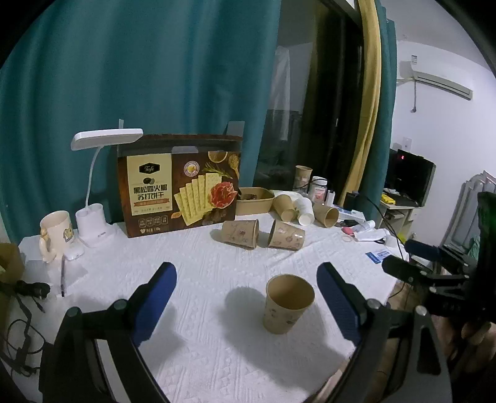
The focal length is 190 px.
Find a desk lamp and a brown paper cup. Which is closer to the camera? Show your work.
Desk lamp: at (93, 230), depth ≈ 38.6 cm
Brown paper cup: at (285, 235), depth ≈ 46.0 cm
Comparison: 38.6 < 46.0
Closer to the camera: desk lamp
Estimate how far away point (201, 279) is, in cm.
36.4
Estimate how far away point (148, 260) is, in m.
0.382
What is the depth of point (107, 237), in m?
0.404
